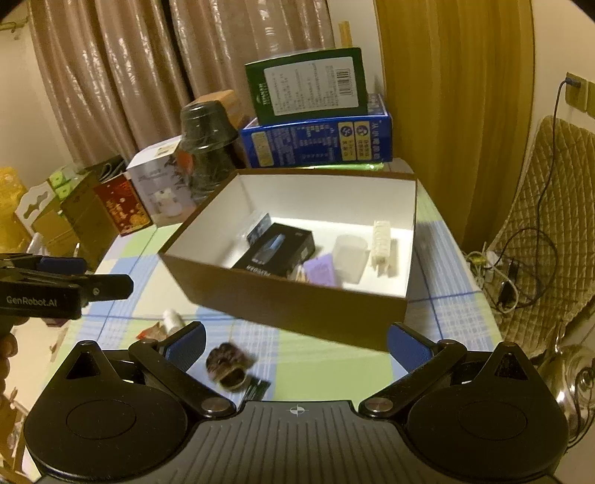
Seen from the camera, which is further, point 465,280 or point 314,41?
point 314,41

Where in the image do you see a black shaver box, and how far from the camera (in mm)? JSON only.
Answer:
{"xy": [275, 249], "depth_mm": 437}

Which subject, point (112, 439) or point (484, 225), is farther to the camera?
point (484, 225)

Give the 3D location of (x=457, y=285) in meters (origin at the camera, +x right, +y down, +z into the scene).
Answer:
(0.247, 0.041, 0.376)

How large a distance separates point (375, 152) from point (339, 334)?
1.076 ft

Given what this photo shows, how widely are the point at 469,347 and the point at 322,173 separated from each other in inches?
14.00

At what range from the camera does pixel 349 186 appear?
1.496 ft

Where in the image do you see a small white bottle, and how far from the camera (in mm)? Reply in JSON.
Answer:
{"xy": [171, 319], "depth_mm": 403}

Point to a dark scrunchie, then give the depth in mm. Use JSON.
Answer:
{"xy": [228, 359], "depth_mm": 327}

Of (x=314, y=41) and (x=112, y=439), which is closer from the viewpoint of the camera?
(x=112, y=439)

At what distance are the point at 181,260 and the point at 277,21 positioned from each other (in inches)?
51.39

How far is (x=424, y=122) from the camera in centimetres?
61.0

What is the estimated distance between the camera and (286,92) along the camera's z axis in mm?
422

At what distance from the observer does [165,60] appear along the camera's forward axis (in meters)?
1.09

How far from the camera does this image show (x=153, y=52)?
1035mm

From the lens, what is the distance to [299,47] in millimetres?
1095

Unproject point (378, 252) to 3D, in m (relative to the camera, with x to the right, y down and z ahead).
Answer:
(0.120, -0.008, 0.394)

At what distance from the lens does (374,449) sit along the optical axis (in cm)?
4.3

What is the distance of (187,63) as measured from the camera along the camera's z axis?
1.12m

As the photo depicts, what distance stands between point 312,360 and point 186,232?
0.897ft
